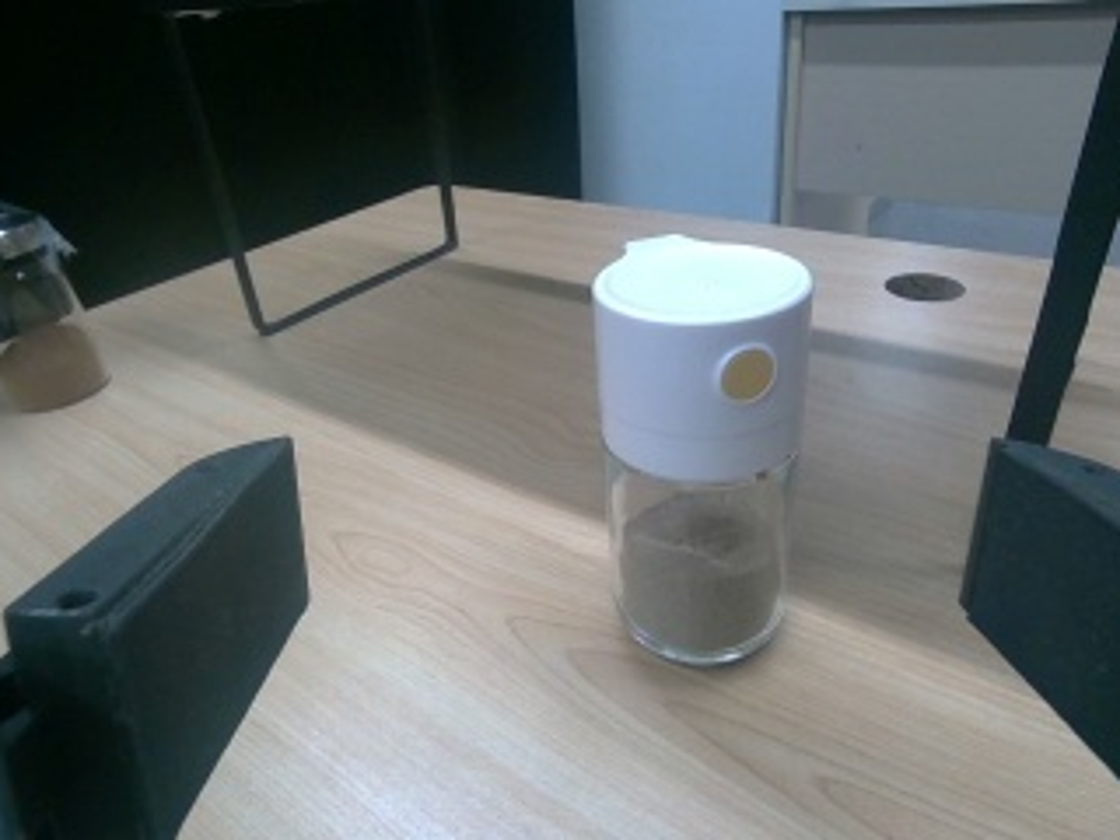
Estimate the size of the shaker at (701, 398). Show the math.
Real span ≈ 14.4 cm
Endpoints: (701, 243), (701, 663)
Apparent span = 663 - 243 = 420 px
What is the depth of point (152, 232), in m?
1.060
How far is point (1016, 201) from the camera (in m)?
1.512
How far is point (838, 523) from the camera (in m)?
0.333
